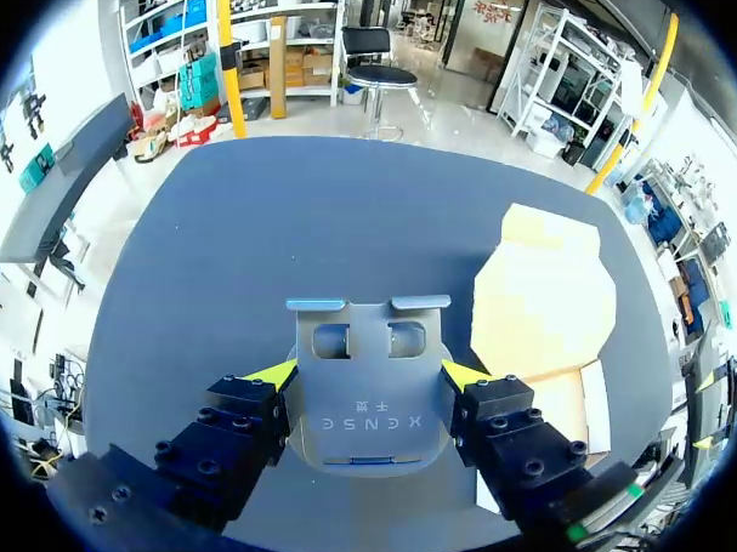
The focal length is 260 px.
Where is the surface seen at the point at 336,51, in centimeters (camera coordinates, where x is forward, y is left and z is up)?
(158.8, 28.4, 195.8)

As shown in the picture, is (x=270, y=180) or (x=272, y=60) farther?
(x=272, y=60)

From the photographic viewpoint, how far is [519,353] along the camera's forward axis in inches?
8.24

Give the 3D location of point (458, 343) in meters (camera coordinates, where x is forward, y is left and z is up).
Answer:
(0.268, -0.100, -0.076)

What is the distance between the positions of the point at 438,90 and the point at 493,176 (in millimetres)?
3368

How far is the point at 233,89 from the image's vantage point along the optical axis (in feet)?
1.69

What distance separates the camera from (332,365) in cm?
9.4

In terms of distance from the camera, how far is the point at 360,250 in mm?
316

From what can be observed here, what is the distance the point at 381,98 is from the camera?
1173mm

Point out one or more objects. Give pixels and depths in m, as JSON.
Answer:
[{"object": "box lid", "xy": [546, 300], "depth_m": 0.217}, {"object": "grey metal phone stand", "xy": [367, 391], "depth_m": 0.093}]

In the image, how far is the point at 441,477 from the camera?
19.0cm

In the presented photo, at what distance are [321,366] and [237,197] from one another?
0.35 meters

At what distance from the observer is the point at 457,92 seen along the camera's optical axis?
2.77 meters

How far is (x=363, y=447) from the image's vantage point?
0.09 metres

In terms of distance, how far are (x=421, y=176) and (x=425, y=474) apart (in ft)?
1.40

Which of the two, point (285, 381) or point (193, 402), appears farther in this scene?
point (193, 402)

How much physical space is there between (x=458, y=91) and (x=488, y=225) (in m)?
3.69

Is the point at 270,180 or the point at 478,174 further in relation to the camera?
the point at 478,174
